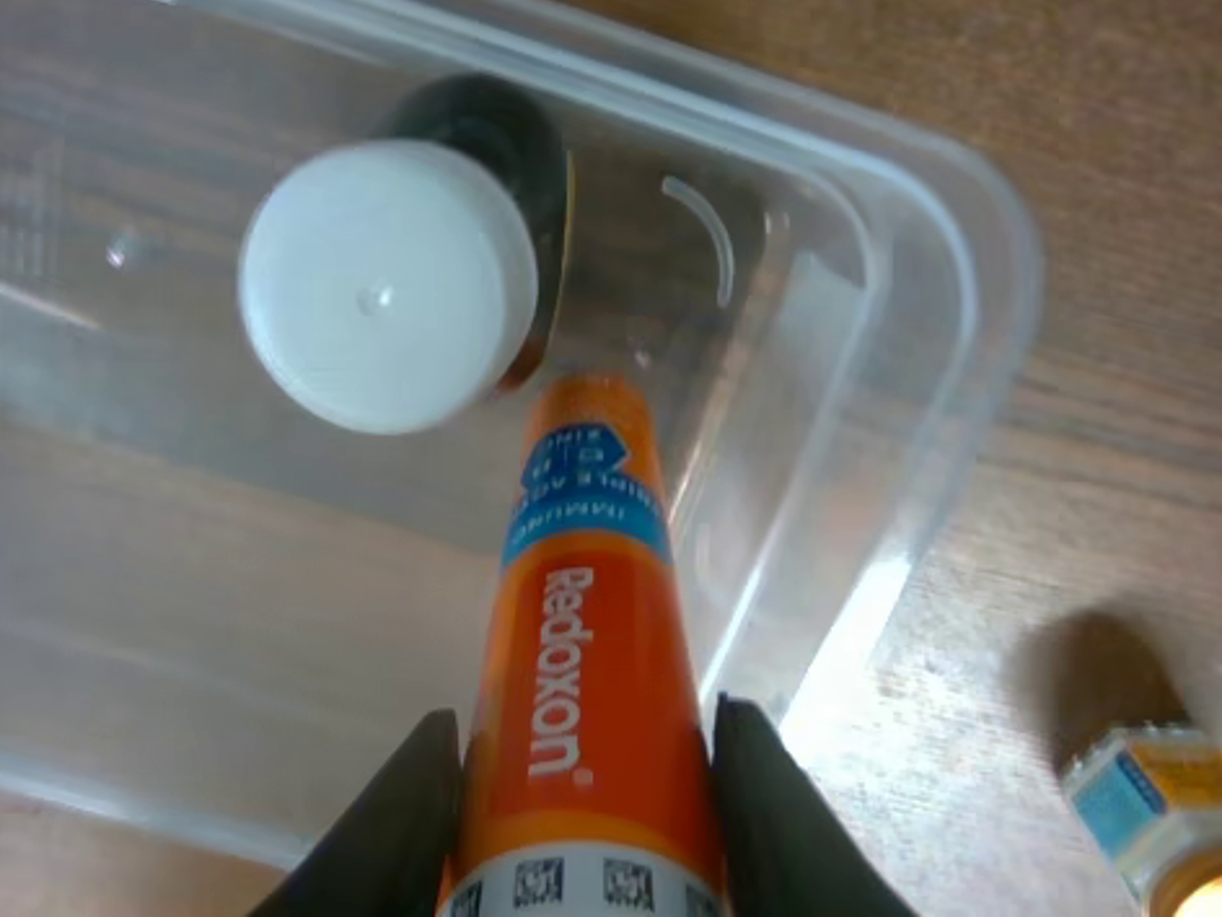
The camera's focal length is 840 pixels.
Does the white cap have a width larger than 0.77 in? Yes
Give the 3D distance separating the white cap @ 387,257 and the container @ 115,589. Approximately 7.9 in
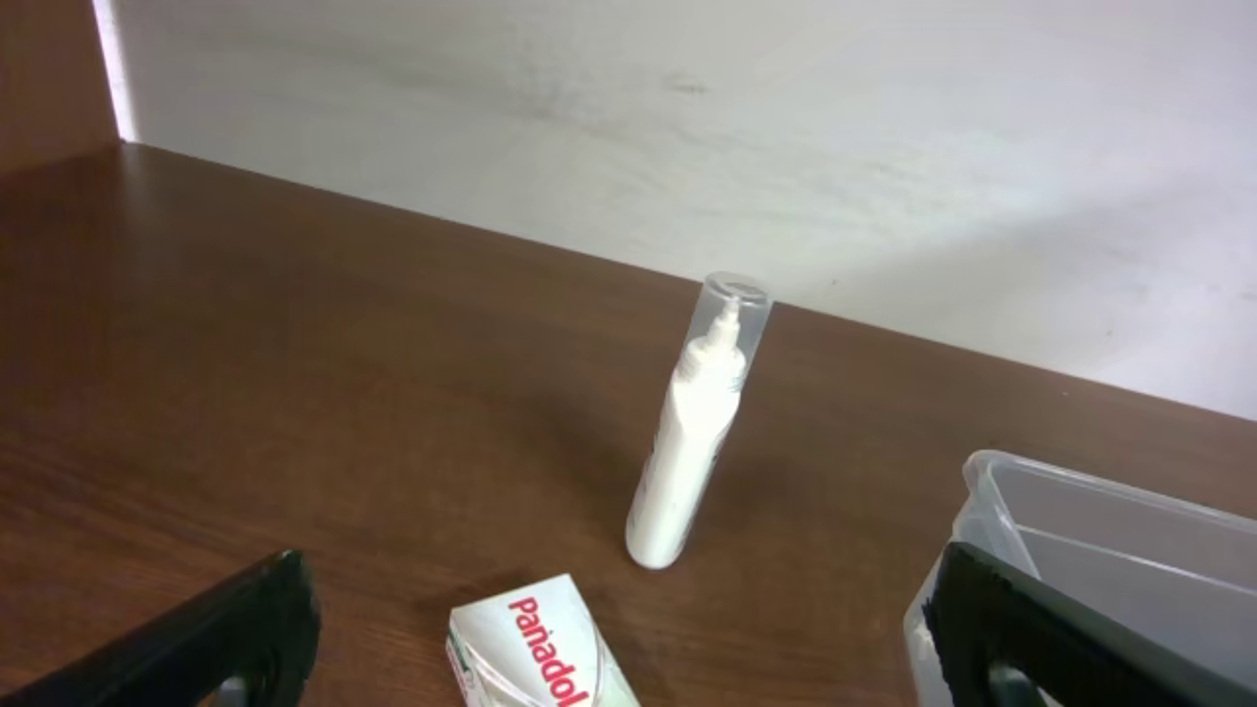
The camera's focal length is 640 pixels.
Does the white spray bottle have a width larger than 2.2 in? No
